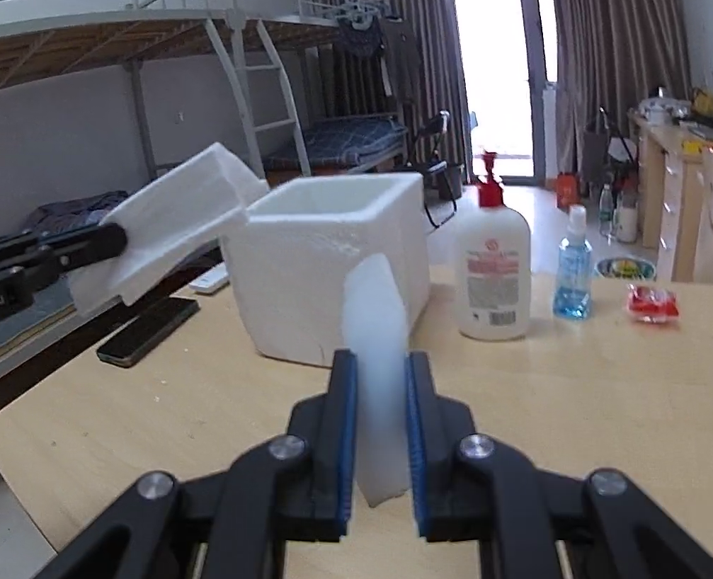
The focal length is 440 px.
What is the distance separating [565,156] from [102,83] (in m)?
3.434

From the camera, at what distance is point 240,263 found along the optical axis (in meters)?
0.425

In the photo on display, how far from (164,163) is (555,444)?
2.935m

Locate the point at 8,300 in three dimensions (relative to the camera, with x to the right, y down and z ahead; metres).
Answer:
(-0.160, 0.009, 0.152)

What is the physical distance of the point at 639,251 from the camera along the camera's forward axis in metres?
2.127

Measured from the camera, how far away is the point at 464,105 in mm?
3467

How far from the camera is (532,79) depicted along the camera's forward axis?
10.368 ft

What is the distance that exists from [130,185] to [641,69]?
3.790m

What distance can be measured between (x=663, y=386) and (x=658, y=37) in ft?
11.374

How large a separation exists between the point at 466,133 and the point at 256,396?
11.973 ft

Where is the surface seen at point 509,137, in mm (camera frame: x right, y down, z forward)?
(1356, -1337, 3525)

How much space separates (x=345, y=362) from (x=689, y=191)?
167.8cm

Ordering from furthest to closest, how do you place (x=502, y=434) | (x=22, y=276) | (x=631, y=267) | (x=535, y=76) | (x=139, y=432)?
1. (x=535, y=76)
2. (x=631, y=267)
3. (x=139, y=432)
4. (x=502, y=434)
5. (x=22, y=276)

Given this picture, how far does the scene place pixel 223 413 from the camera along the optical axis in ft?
1.308

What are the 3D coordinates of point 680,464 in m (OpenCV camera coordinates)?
(0.243, 0.142, 0.245)

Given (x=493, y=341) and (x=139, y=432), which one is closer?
(x=139, y=432)

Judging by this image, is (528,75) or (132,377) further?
(528,75)

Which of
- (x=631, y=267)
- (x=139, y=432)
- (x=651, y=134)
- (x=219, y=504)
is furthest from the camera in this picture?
(x=651, y=134)

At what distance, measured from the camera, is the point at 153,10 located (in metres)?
1.375

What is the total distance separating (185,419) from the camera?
15.58 inches

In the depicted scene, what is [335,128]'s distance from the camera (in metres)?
3.570

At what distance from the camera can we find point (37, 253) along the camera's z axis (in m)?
0.179

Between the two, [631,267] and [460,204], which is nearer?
[631,267]
